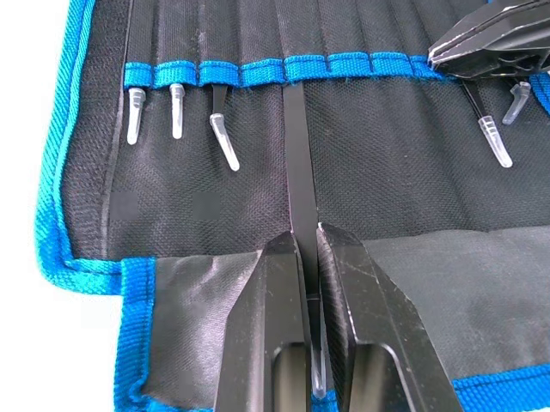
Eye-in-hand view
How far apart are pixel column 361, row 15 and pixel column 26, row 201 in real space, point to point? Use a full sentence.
In the real scene, pixel column 361, row 15 and pixel column 26, row 201 are separated by 163 millimetres, point to point.

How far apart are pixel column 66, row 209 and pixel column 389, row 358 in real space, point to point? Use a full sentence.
In the real scene, pixel column 66, row 209 and pixel column 389, row 358 are separated by 110 millimetres, point to point.

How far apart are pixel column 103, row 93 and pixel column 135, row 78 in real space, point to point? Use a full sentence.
In the real scene, pixel column 103, row 93 and pixel column 135, row 78 are separated by 14 millimetres, point to point.

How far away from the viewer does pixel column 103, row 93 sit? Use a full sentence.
Looking through the camera, pixel column 103, row 93 is about 132 millimetres away.

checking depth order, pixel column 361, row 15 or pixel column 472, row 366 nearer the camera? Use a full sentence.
When pixel column 361, row 15 and pixel column 472, row 366 are compared by distance to the camera, the closer is pixel column 472, row 366.

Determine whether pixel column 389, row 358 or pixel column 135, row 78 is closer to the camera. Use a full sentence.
Of pixel column 389, row 358 and pixel column 135, row 78, the lower depth value goes to pixel column 389, row 358.

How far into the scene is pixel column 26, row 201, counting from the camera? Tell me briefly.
Pixel column 26, row 201 is at a depth of 115 millimetres.

